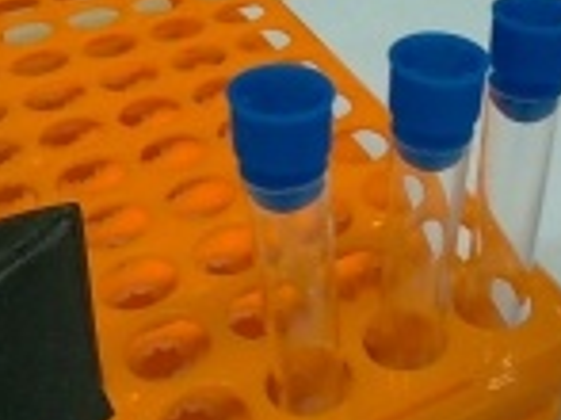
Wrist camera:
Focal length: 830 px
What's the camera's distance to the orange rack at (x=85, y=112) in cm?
About 25cm
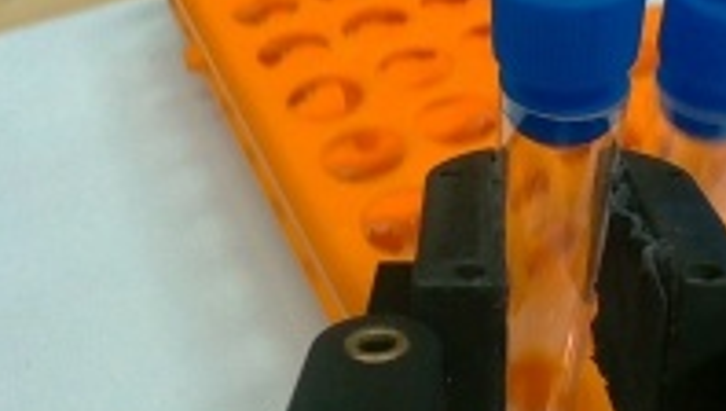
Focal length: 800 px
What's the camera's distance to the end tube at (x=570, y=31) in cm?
About 6cm
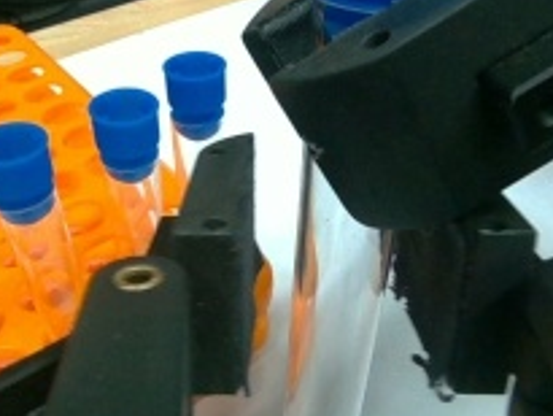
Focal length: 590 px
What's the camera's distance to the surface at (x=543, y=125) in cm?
About 5cm
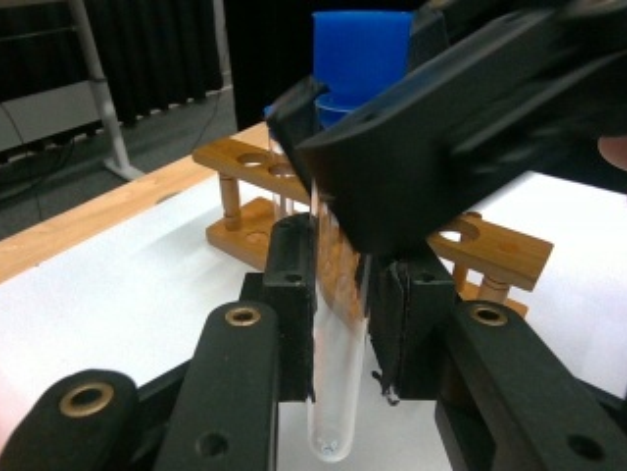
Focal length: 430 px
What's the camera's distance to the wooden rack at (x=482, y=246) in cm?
About 22cm
